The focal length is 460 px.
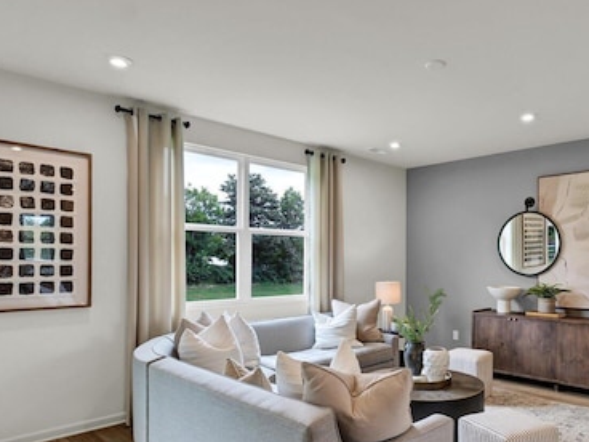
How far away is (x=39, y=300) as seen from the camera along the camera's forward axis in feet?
12.5

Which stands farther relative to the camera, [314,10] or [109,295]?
[109,295]

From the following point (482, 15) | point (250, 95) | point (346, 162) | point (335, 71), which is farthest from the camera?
point (346, 162)

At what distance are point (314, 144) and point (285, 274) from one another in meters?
1.56

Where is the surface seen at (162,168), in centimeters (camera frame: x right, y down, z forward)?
(-111, -44, 439)

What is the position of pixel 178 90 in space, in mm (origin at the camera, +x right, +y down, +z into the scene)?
(-875, -1017, 4001)

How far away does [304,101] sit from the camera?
407 centimetres

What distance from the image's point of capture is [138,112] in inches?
170

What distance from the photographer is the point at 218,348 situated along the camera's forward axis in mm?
3463

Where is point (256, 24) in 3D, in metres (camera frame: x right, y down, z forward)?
(-0.19, -1.11, 2.82)

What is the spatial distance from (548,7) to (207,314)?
3.46 m

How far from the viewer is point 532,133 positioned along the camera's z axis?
465cm

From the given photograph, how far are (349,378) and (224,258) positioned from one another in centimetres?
302

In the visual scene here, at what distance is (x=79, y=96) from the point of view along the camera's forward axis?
4130 mm

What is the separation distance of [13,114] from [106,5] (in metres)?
1.54

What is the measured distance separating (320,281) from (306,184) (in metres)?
1.16

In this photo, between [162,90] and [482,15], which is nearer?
[482,15]

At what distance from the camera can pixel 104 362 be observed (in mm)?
4063

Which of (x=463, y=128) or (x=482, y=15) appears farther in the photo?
(x=463, y=128)

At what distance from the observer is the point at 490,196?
5.64 m

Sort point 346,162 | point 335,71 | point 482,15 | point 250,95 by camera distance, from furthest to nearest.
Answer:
1. point 346,162
2. point 250,95
3. point 335,71
4. point 482,15

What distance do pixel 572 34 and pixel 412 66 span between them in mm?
1026

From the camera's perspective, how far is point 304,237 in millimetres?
5553
